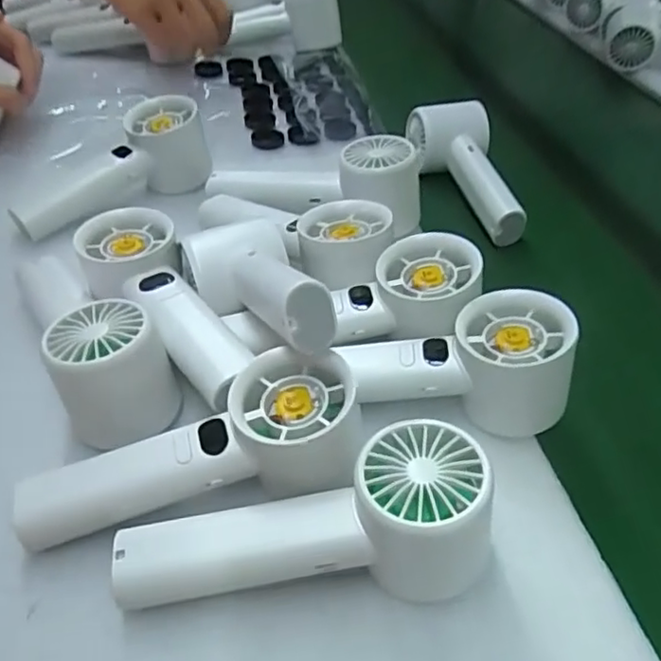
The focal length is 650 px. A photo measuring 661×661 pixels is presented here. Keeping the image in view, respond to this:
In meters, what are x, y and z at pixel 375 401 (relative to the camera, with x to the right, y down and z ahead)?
(0.023, 0.038, 0.343)

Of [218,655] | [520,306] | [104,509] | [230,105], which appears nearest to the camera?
[218,655]

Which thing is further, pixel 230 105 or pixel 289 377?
pixel 230 105

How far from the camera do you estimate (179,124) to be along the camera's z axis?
0.504 meters

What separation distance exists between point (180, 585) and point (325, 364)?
0.113m

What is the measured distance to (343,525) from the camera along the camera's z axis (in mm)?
269

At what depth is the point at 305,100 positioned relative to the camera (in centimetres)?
65.6

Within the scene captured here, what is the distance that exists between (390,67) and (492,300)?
32.24 inches

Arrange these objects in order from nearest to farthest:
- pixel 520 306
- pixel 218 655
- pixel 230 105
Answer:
1. pixel 218 655
2. pixel 520 306
3. pixel 230 105

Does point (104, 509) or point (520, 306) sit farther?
point (520, 306)

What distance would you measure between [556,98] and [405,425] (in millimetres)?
712

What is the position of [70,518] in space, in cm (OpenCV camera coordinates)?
(-11.5, 8.3, 28.5)

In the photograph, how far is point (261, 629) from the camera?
264 millimetres

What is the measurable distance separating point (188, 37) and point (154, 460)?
0.530 m

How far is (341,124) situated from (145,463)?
1.418ft

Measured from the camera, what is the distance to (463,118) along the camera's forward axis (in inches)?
22.46

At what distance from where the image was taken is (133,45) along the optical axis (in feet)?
2.423

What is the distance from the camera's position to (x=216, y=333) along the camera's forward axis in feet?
1.135

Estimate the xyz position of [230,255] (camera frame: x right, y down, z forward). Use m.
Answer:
(-0.058, -0.043, 0.378)

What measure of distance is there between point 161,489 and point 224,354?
0.079m

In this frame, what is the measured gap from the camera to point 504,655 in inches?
10.05

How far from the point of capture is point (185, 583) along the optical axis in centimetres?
26.5

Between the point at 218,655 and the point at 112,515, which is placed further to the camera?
the point at 112,515
